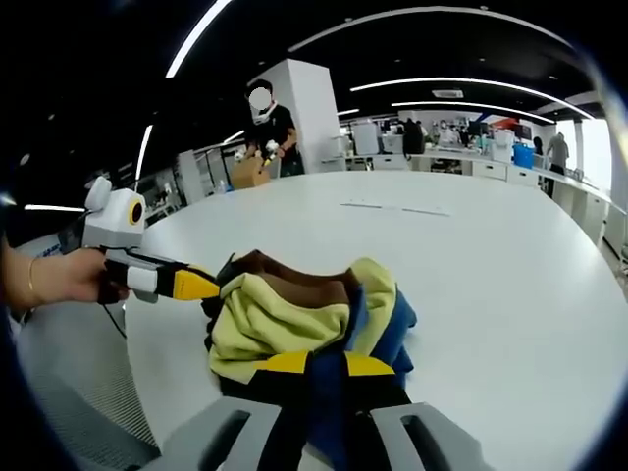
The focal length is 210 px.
What distance is the bench at x=491, y=285 from the camera at in inches? Leave out the unit. 7.3
Range to the garment at x=304, y=314 in inches? Leave out the unit. 5.7
Distance of the surface at x=423, y=338 from the lens in inches? Leave out the unit. 6.2
